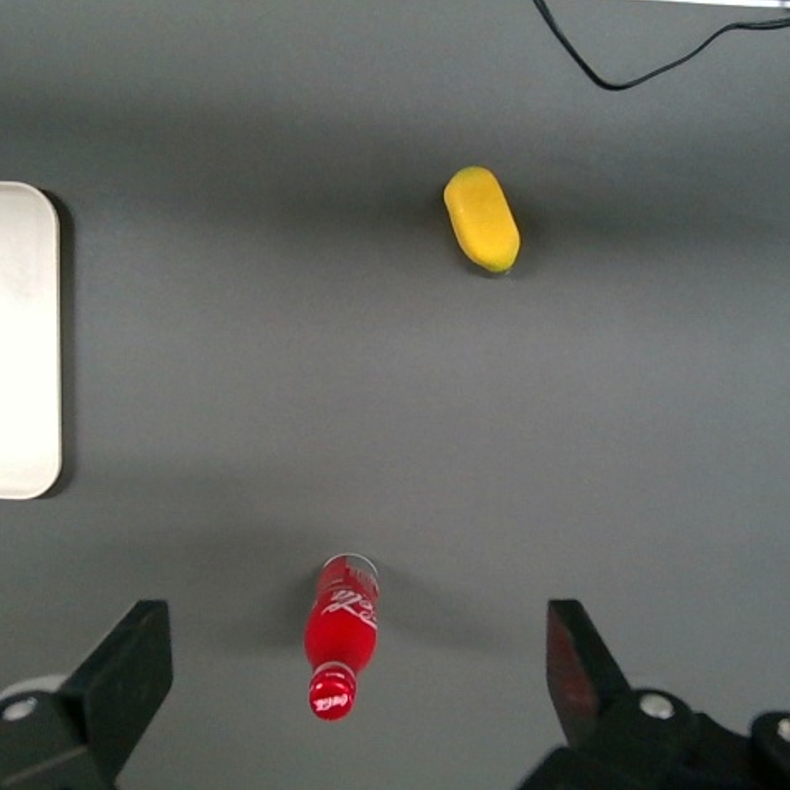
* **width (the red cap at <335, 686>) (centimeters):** 2.8
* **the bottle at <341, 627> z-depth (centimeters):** 45.0
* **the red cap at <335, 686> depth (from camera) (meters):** 0.396
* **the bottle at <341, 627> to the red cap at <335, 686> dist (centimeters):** 5.6
